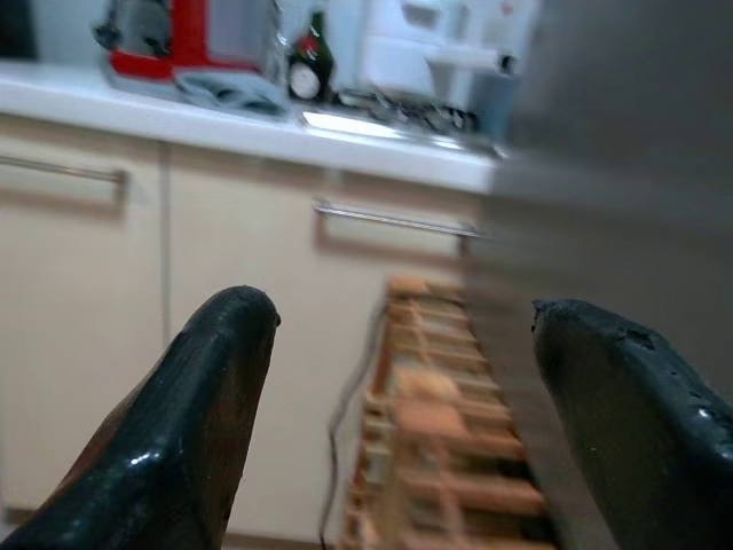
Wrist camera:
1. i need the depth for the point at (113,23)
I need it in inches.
Somewhere near 33.4 inches.
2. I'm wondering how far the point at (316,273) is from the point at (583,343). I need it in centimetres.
55.0 centimetres or so.
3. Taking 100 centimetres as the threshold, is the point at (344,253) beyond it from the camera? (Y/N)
N.
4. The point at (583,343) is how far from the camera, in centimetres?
Close to 8.2 centimetres.
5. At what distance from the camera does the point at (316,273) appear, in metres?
0.622 metres, roughly.
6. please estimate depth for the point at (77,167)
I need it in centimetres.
The camera is 56.1 centimetres from the point at (77,167).
